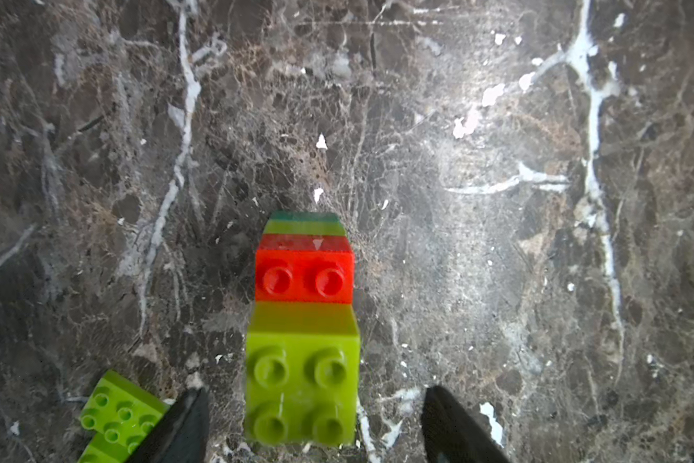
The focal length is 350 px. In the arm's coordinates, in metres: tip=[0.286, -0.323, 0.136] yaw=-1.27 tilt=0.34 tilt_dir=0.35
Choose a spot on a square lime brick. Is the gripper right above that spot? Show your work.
Square lime brick: at (302, 341)
Spot straight below the gripper: (309, 399)
Error right in the image ≈ -0.002 m
Error up in the image ≈ 0.015 m
Image right, in the arm's axes = (cos(yaw), sin(yaw)) = (cos(-1.27), sin(-1.27)) = (0.296, -0.955)
Image up, in the arm's axes = (-sin(yaw), cos(yaw)) = (0.955, 0.296)
Move = error right × image right + error up × image up = -0.002 × (0.296, -0.955) + 0.015 × (0.955, 0.296) = (0.014, 0.006) m
Goal = tip + move = (0.286, -0.323) + (0.014, 0.006) = (0.300, -0.317) m
Length of the move = √(0.014² + 0.006²) = 0.015 m
Lined up (within 0.02 m)? 0.015 < 0.02, so yes
